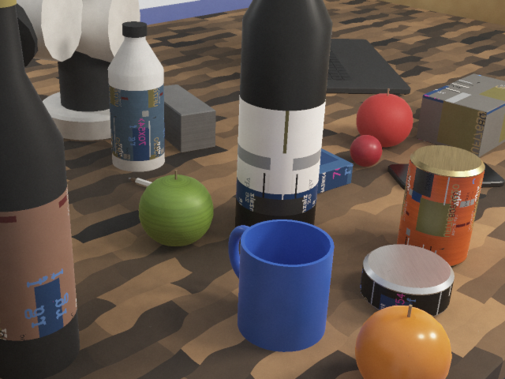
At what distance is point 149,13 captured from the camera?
6.039m

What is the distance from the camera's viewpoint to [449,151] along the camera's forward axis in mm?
726

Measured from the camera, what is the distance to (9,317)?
0.526 metres

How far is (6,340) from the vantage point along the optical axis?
0.536m

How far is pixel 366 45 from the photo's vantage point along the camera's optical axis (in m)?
1.506

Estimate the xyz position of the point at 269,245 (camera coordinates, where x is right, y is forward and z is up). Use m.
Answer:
(0.015, 0.639, -0.051)

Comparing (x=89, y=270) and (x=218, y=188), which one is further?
(x=218, y=188)

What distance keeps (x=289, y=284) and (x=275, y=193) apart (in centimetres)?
17.0

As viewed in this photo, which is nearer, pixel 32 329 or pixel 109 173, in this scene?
pixel 32 329

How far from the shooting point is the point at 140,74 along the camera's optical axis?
2.816 ft

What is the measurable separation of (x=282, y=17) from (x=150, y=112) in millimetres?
286

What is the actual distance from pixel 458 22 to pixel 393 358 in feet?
4.805

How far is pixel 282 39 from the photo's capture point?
0.654m

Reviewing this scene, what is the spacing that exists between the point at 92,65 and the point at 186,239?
1.217 feet

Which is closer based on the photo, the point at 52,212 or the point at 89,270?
the point at 52,212

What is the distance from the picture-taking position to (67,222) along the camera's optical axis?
53.1 cm

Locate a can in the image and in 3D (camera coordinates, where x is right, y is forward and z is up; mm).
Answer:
(406, 279), at (141, 645, -82)

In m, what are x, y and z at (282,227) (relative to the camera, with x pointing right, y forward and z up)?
(0.027, 0.633, -0.034)
